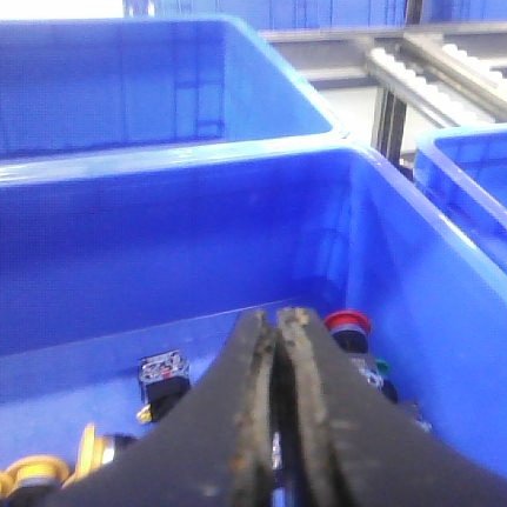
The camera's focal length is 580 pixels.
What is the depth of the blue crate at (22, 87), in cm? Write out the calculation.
Real size ≈ 14.6 cm
Opposite edges: (106, 20), (114, 147)
Apparent size = √((114 − 106)² + (147 − 20)²) = 127 px
Depth = focal length × real size ÷ apparent size = 580 × 14.6 ÷ 127 = 66.7 cm
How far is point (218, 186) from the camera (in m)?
0.427
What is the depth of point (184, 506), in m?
0.053
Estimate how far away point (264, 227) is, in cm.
46.8
